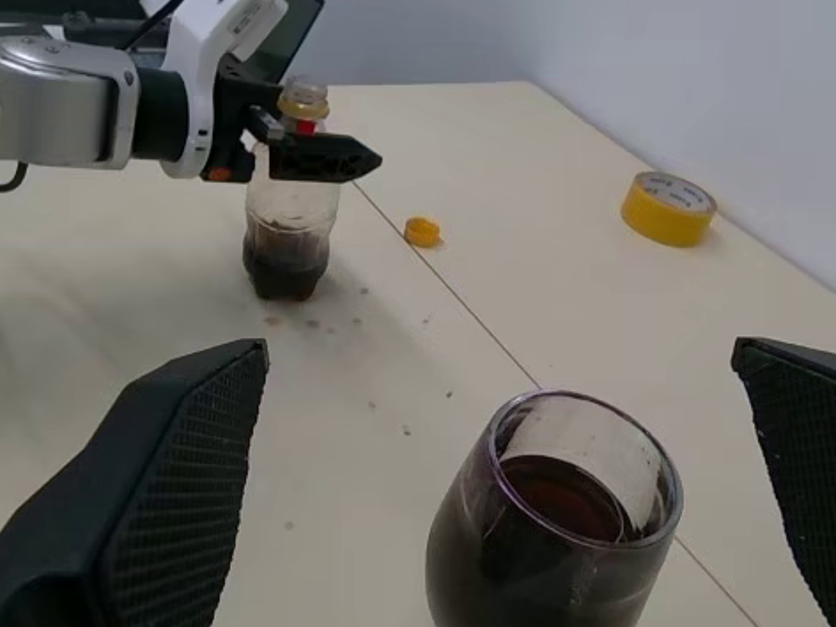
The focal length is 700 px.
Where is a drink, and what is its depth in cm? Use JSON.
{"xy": [535, 604], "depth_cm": 20.7}
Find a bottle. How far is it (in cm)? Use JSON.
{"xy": [291, 215], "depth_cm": 46.0}
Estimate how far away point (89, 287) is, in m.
0.463
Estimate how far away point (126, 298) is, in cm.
46.3
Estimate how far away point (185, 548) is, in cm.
7.1
